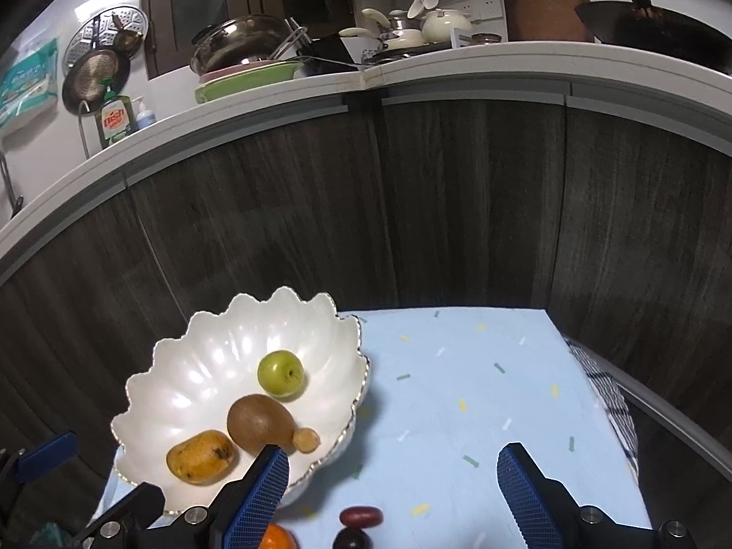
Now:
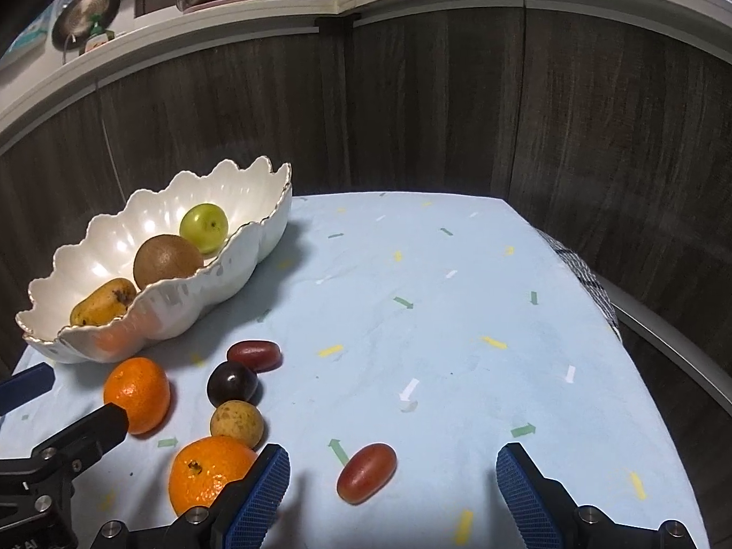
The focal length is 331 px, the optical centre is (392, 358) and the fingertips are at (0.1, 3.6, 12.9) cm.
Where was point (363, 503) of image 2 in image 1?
out of view
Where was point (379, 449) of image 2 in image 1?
out of view
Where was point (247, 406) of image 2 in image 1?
out of view
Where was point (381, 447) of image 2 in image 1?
out of view
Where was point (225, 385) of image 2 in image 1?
out of view
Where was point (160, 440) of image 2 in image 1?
out of view
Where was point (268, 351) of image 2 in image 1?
[373, 516]
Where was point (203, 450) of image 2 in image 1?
out of view
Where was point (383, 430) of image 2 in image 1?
out of view
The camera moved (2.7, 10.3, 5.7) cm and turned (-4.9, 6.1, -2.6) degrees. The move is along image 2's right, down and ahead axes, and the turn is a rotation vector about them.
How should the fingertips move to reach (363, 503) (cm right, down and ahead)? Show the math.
Same point in image 1: out of view, so can't triangulate
Estimated depth ≈ 13.2 cm
Right of the camera ≈ -1.2 cm
Down from the camera ≈ 6.2 cm
From the fingertips = (right, down, depth) - fingertips = (-1.2, 6.2, 13.2) - (0.1, 3.6, 12.9) = (-1.3, 2.6, 0.3) cm
Between the fingers? no
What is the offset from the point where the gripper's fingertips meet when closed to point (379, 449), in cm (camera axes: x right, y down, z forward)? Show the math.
Same point in image 1: out of view, so can't triangulate
Estimated depth ≈ 13.7 cm
Right of the camera = (x - centre x) × depth / focal length = (379 - 392) × 13.7 / 331 = -0.5 cm
Down from the camera = (y - centre y) × depth / focal length = (449 - 358) × 13.7 / 331 = 3.8 cm
From the fingertips = (right, down, depth) - fingertips = (-0.5, 3.8, 13.7) - (0.1, 3.6, 12.9) = (-0.6, 0.2, 0.8) cm
Between the fingers? maybe
